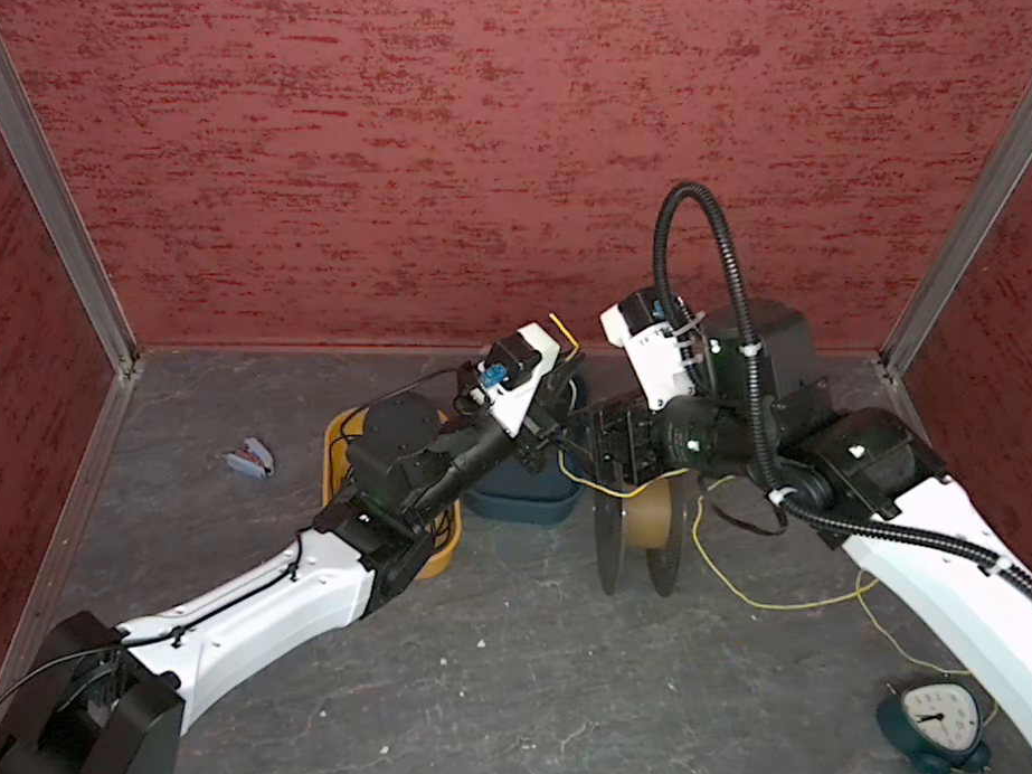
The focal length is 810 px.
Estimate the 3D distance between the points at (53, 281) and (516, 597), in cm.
74.8
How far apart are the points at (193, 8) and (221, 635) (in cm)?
70.5
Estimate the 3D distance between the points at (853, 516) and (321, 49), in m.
0.74
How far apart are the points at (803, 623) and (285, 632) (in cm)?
67.2
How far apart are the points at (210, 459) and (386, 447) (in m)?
0.61
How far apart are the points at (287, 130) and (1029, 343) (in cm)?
93.8
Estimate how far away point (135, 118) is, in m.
0.98
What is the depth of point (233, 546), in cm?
103.2
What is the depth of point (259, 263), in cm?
114.7
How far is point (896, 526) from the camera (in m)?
0.47
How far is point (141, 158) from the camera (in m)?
1.02
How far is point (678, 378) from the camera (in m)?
0.64
